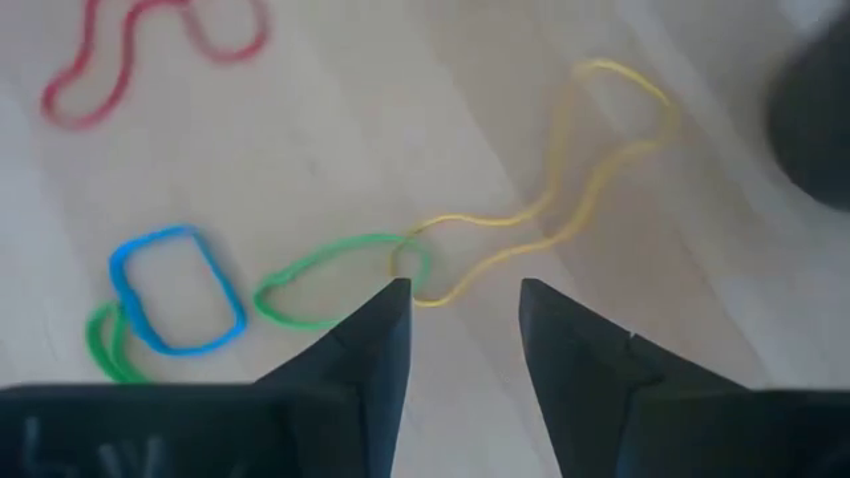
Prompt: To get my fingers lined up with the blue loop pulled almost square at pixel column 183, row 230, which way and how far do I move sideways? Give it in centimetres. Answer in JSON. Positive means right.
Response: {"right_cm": -11.8}

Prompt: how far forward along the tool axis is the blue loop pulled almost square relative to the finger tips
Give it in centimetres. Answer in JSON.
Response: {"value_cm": 8.7}

